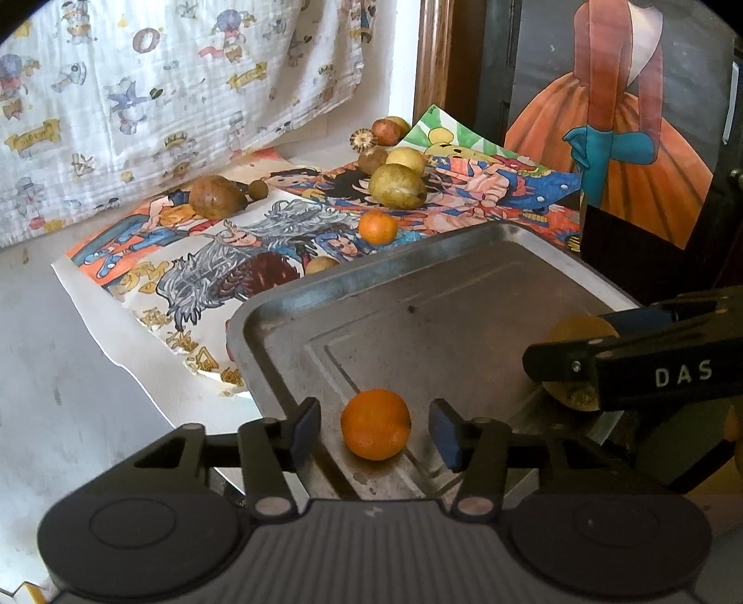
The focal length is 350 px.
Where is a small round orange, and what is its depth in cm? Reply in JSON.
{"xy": [375, 420], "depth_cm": 14.5}
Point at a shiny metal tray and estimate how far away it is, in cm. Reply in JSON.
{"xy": [442, 315], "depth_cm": 24.2}
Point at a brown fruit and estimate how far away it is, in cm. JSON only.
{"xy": [215, 198], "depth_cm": 32.5}
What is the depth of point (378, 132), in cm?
63.2
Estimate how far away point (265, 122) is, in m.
0.455
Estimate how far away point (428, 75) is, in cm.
61.4
